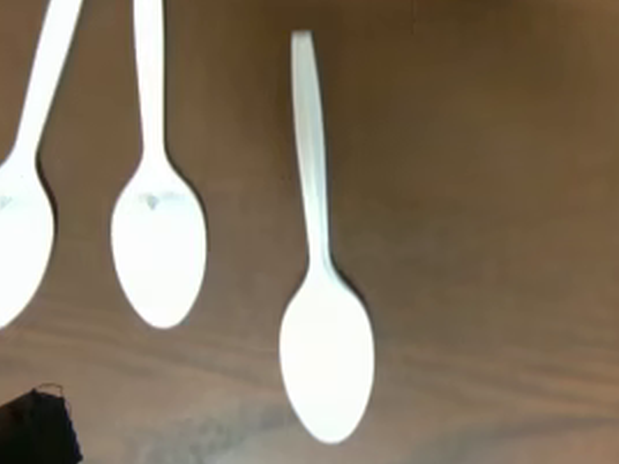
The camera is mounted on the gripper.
<question>What distance separates pixel 594,114 from the camera (millimeters)? No need to be exact. Number only.</question>
<answer>319</answer>
<question>Could you tell me how far apart pixel 393,292 and pixel 236,255 really are (millimeters)? No need to be exact. Number only.</question>
<answer>67</answer>
<question>Taking depth into account, what's the distance between pixel 349,162 and pixel 245,414 (millimeters)? No need to be exact. Number only.</question>
<answer>112</answer>
<question>What's the z-distance of pixel 393,292 from the camera (millimeters)? No need to be exact. Number only.</question>
<answer>320</answer>
<question>distance camera pixel 530,379
Use millimeters. No need to be exact. Number only.</question>
<answer>317</answer>
<question>What's the distance from my viewpoint to pixel 557,446 (millimeters)? No need to be exact. Number only.</question>
<answer>316</answer>
<question>Where along the depth axis is pixel 236,255, counting from the camera (millimeters)? No need to be exact. Number only.</question>
<answer>322</answer>
